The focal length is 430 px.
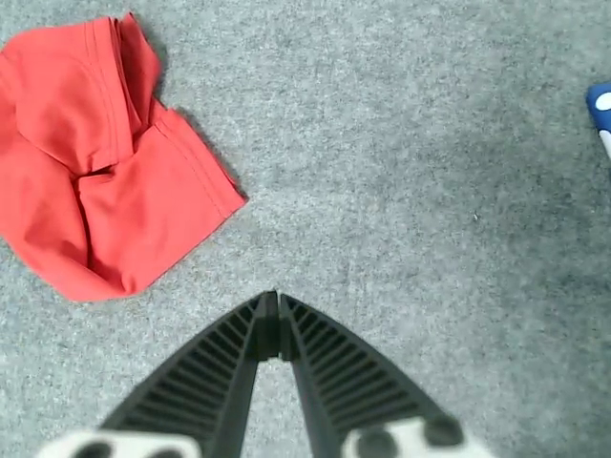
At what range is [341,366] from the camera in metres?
0.10

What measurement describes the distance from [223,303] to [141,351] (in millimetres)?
73

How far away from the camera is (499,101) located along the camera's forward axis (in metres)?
0.28

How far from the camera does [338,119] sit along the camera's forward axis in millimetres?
301

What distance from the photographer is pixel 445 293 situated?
0.28 meters

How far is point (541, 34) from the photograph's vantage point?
280 millimetres

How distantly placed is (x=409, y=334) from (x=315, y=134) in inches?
5.94

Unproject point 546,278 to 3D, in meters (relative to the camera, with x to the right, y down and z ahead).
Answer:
(0.151, 0.030, 0.270)

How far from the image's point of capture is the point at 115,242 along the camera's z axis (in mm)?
316

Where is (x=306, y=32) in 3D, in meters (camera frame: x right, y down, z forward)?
(0.002, -0.142, 0.311)

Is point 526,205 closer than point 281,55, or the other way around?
point 526,205

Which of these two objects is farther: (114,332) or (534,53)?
(114,332)

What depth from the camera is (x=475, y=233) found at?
0.28 m

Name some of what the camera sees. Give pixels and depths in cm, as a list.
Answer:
- red shirt (106, 162): 31.2 cm

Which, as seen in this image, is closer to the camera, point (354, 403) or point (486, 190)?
point (354, 403)

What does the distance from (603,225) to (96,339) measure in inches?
14.06

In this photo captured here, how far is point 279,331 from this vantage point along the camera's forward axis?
0.401 feet

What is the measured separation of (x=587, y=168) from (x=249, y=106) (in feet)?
0.75
